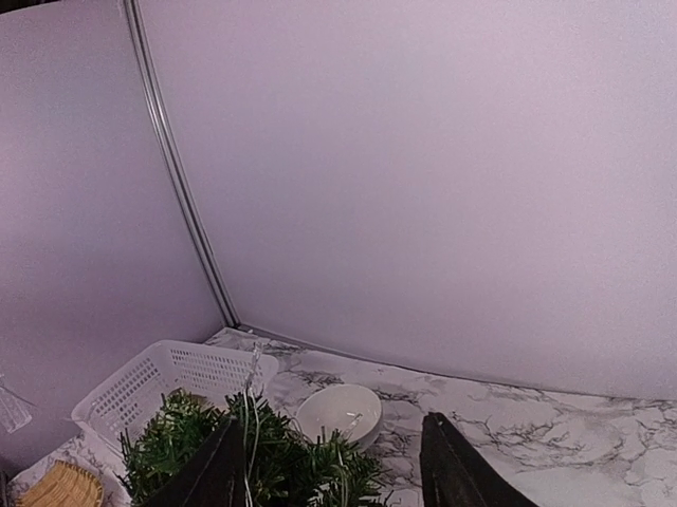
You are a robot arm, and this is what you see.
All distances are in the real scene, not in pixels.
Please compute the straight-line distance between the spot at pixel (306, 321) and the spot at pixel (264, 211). Estimated: 24.4 cm.
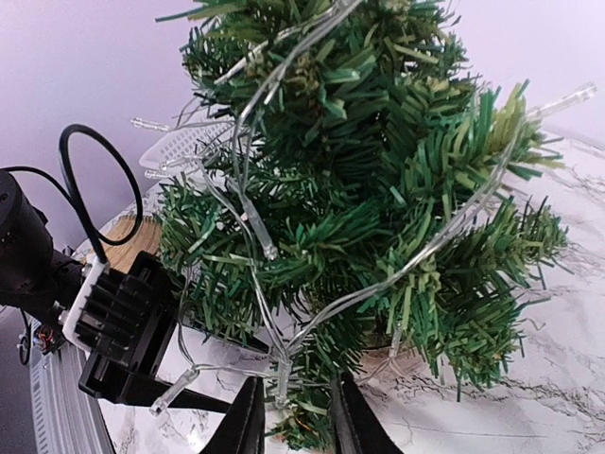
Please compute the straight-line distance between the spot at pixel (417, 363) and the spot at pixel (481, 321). Estimated: 16.6 cm.
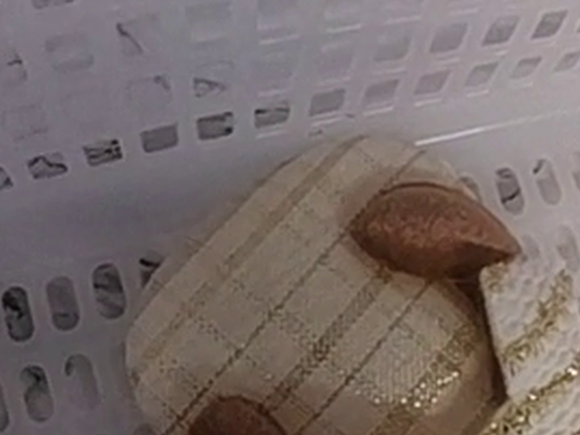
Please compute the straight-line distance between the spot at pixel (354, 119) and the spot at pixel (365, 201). Estimated: 1.8 cm.
